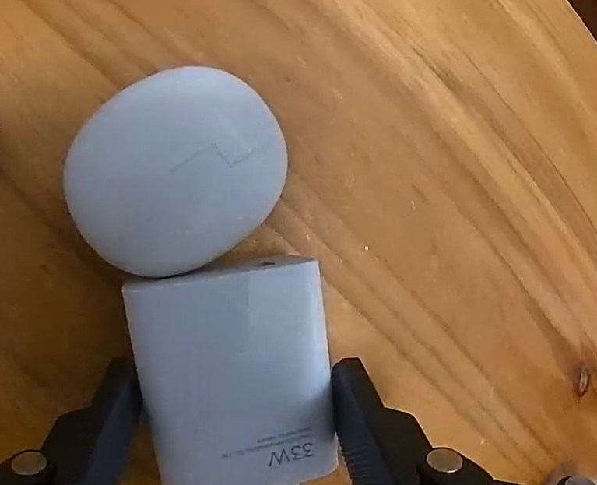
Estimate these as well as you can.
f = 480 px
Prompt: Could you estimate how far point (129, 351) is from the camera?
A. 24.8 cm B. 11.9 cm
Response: B

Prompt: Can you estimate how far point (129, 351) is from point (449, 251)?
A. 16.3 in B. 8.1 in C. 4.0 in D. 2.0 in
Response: C

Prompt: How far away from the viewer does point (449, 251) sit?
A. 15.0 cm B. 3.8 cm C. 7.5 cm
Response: A

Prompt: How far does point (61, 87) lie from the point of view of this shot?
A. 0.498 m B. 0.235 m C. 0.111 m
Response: C

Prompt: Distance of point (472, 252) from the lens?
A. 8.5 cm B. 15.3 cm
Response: B

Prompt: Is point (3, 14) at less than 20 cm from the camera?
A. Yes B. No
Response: A

